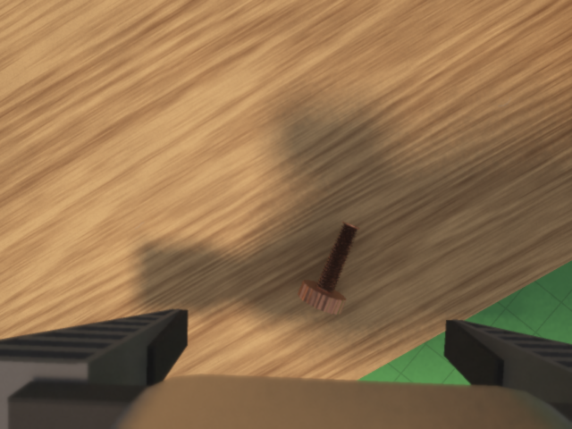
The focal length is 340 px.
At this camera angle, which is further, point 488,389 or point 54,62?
point 54,62

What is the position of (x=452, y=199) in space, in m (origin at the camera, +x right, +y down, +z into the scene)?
(0.072, -0.006, 0.147)

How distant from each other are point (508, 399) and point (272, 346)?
0.11m

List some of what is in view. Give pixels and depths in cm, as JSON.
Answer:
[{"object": "bolt", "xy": [330, 275], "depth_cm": 13.7}]

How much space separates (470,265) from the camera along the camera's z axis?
0.488 ft

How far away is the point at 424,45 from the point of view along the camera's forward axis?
0.14 m

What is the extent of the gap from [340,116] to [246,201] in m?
0.06

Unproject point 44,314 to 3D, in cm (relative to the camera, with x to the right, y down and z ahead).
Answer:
(-10.8, 4.5, 15.2)

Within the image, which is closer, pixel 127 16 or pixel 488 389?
pixel 488 389

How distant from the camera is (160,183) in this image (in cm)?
14.9

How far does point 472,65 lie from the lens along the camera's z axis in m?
0.14

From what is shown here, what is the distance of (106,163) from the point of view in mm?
148

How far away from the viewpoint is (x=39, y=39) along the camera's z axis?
0.15 meters

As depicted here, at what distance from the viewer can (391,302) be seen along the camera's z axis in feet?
0.49

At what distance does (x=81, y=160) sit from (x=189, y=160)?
0.154ft

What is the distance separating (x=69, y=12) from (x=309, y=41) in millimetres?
104

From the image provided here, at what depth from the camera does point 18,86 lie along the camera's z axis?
0.483ft
